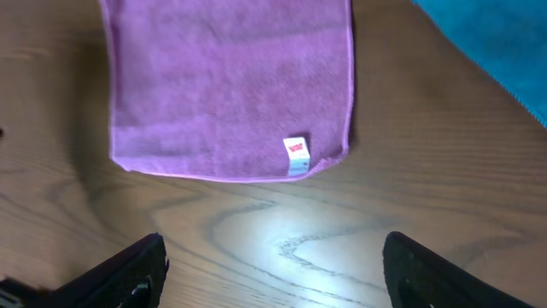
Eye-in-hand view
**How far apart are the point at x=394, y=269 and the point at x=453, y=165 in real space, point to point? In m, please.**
0.171

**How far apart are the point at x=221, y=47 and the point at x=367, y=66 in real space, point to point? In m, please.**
0.149

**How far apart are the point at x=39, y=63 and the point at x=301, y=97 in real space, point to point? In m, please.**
0.428

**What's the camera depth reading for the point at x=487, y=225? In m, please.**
0.208

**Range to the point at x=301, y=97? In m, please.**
0.257

